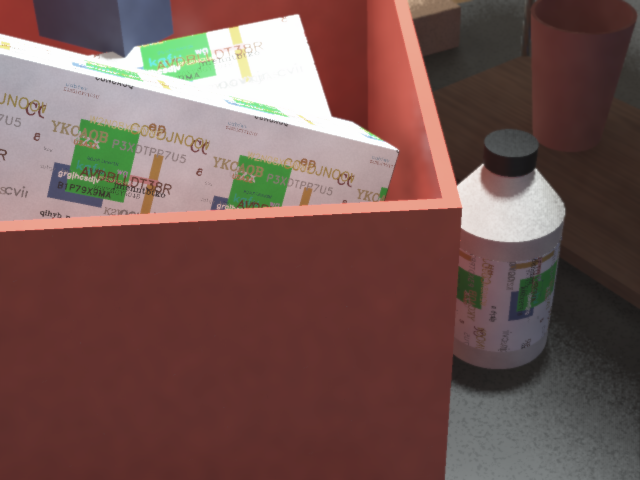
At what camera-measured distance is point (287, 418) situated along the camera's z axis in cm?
42.2

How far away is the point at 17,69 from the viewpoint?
1.283 feet

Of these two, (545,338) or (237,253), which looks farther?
(545,338)

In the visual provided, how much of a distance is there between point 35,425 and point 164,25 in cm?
31.4

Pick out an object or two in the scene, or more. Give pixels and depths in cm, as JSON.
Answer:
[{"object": "bottle", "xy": [506, 255], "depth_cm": 53.9}]

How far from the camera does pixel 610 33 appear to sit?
27.37 inches

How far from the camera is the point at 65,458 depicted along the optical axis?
432 millimetres

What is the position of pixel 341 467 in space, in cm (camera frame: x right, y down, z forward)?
(1.0, 10.6, 44.3)

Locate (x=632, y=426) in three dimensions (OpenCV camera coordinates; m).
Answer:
(0.181, 0.108, 0.553)

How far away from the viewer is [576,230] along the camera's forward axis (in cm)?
68.6

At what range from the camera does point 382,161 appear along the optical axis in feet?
1.475

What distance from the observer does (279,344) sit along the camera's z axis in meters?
0.394

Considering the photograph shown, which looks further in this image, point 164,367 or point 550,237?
point 550,237

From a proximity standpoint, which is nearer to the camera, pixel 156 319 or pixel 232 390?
pixel 156 319

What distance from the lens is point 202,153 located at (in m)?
0.424

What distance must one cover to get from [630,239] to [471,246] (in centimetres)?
18.6

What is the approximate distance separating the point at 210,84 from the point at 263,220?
0.870ft

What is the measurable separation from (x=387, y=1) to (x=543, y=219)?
154 mm
